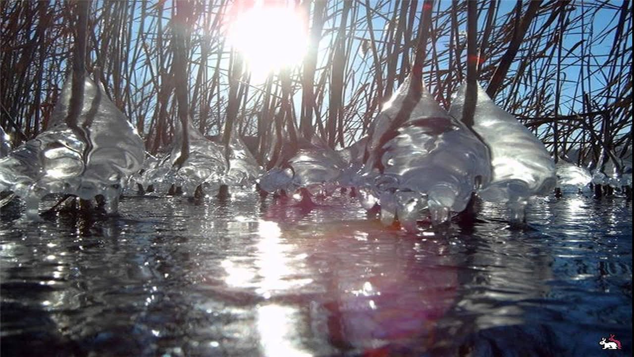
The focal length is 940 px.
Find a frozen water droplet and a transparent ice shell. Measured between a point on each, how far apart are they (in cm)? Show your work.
Frozen water droplet: at (408, 209), depth ≈ 62.7 cm
Transparent ice shell: at (421, 161), depth ≈ 63.1 cm
Difference across the image ≈ 3.3 cm
Depth difference = 63.1 - 62.7 = 0.4 cm
Total distance = sqrt(difference across the image^2 + depth difference^2) = sqrt(3.3^2 + 0.4^2) = 3.3 cm
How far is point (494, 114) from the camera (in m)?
0.670
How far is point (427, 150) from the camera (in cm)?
63.4
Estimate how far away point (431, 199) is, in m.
0.618
